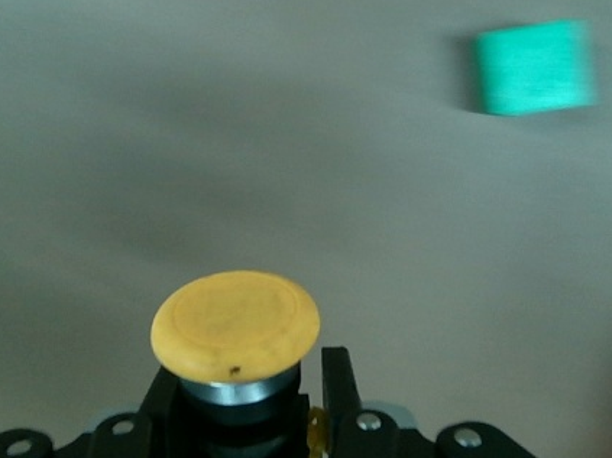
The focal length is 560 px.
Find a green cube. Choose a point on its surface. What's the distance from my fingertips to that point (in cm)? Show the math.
Where the fingertips would meet: pixel (258, 375), depth ≈ 16.4 cm
Green cube: pixel (534, 68), depth ≈ 31.5 cm
Ahead = object depth - fingertip depth = 31.5 - 16.4 = 15.1 cm
Right of the fingertips ≈ 14.6 cm
Down from the fingertips ≈ -11.8 cm
Distance = sqrt(ahead^2 + right^2 + down^2) = sqrt(15.1^2 + 14.6^2 + (-11.8)^2) = 24.1 cm
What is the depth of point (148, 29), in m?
0.39
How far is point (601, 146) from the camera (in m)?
0.36
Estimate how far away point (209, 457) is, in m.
0.13
